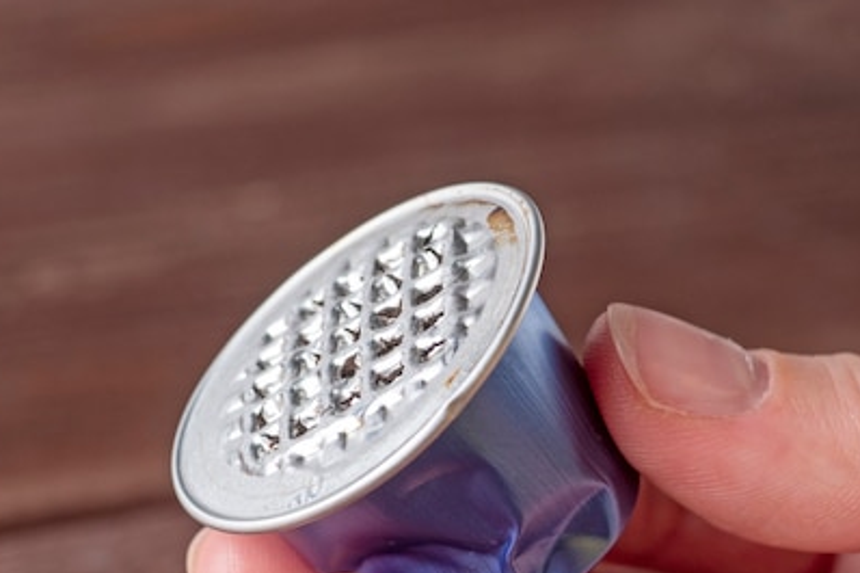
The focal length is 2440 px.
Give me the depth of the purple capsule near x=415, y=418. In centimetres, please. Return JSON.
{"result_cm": 18.8}
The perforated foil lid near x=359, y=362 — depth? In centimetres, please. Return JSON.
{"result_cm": 19.8}
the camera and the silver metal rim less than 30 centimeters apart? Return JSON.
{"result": true}
